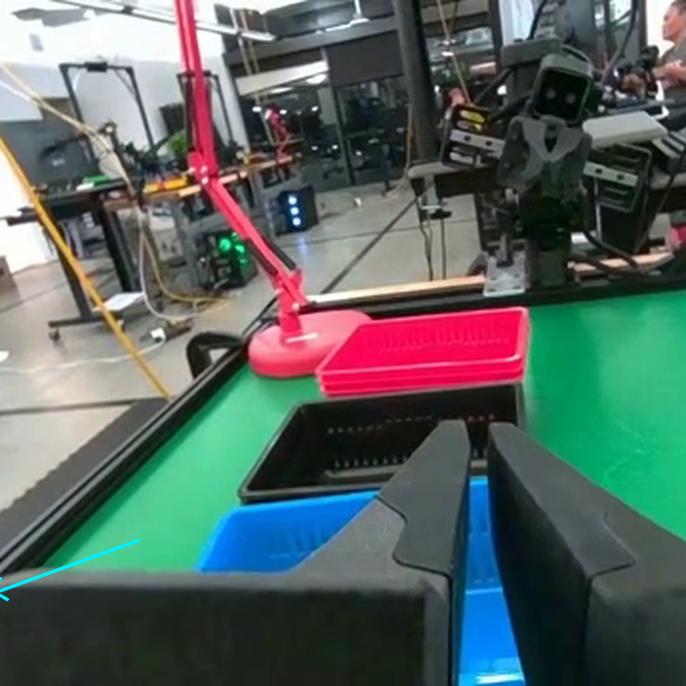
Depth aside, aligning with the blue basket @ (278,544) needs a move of three inches left and six inches down.
